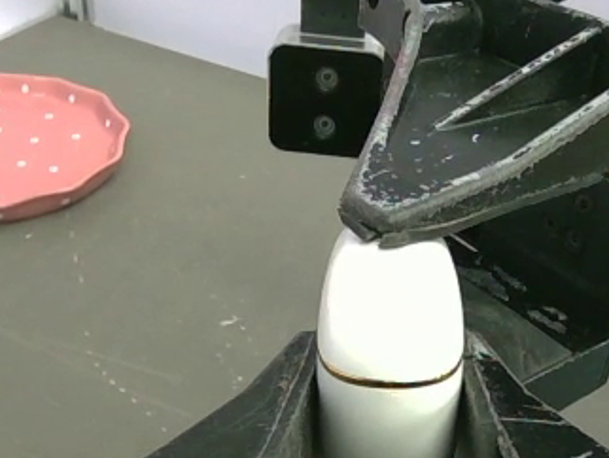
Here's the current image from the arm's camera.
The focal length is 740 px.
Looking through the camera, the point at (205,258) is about 54 centimeters away.
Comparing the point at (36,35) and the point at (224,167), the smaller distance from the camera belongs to the point at (224,167).
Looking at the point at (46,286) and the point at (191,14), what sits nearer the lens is the point at (46,286).
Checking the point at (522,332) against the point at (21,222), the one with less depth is the point at (522,332).
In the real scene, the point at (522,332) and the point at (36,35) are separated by 75 centimeters, point to point.
